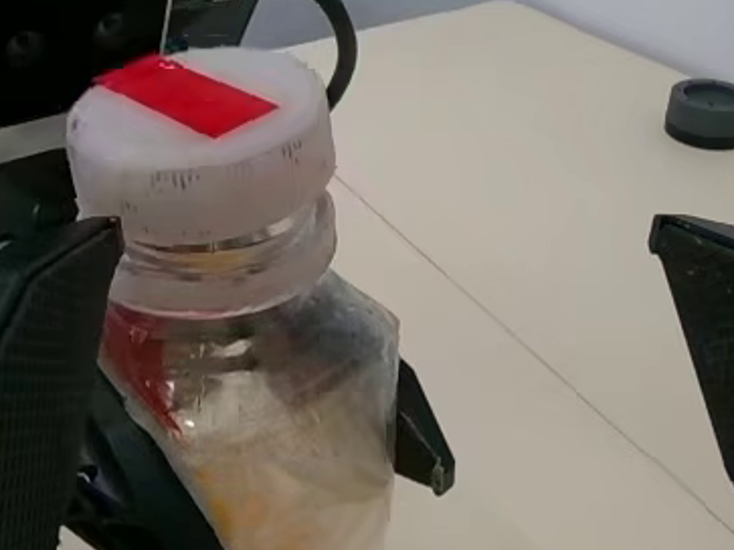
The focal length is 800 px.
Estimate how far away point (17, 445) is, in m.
0.069
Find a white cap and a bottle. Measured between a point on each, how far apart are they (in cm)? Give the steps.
White cap: at (199, 146), depth ~ 11.7 cm
Bottle: at (243, 352), depth ~ 13.3 cm
Offset in the image plane ~ 3.4 cm
Depth offset = 13.3 - 11.7 = 1.6 cm
Straight-line distance = sqrt(offset in the image plane**2 + depth offset**2) = sqrt(3.4**2 + 1.6**2) = 3.8 cm
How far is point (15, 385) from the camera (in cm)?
6.9
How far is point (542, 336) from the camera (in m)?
0.436
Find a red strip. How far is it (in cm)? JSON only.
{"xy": [203, 104], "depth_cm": 12.7}
